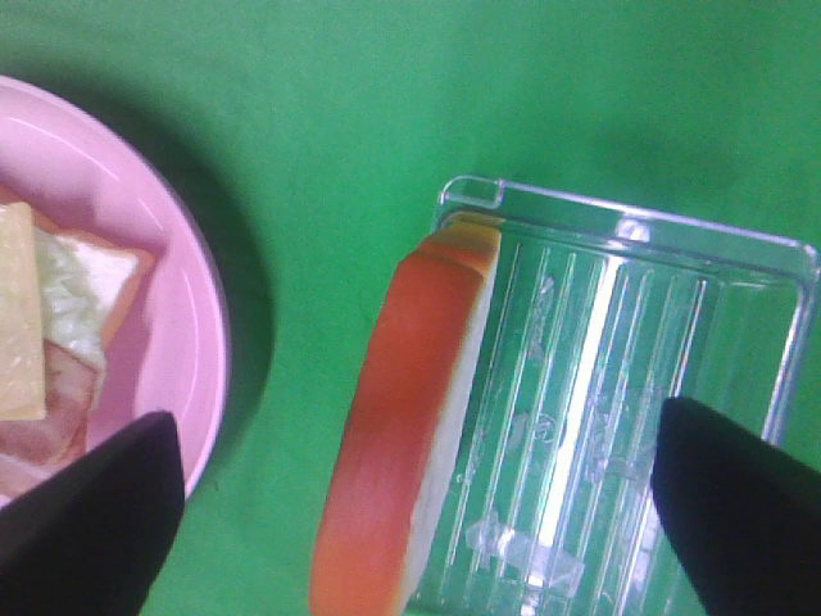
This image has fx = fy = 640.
Q1. Required end-effector translation to the plate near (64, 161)? Give it in cm.
A1. left 13.6, up 2.6 and forward 16.3

